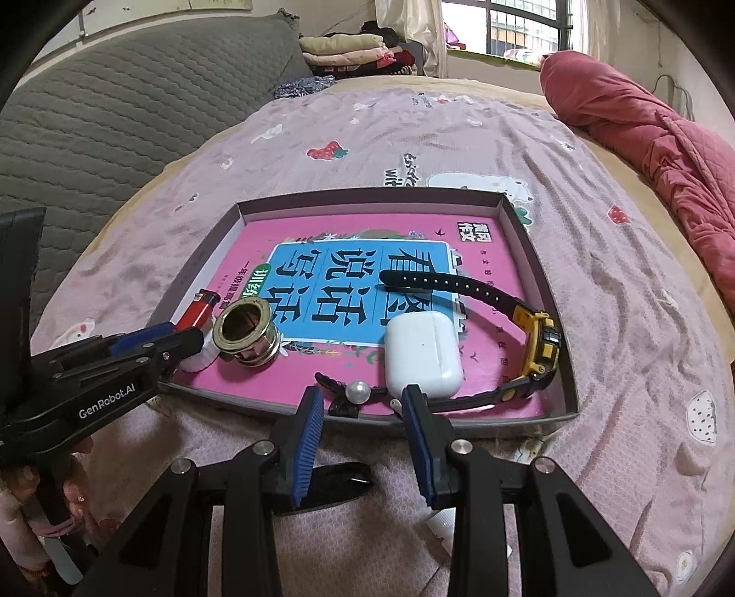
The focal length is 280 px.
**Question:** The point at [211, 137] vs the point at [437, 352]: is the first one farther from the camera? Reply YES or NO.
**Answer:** YES.

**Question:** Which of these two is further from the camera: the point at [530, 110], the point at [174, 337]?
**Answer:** The point at [530, 110].

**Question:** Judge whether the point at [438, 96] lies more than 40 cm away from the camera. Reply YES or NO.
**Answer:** YES.

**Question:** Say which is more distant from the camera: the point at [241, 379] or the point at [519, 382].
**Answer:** The point at [241, 379].

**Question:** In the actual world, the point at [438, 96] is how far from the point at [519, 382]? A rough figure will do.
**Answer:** 91 cm.

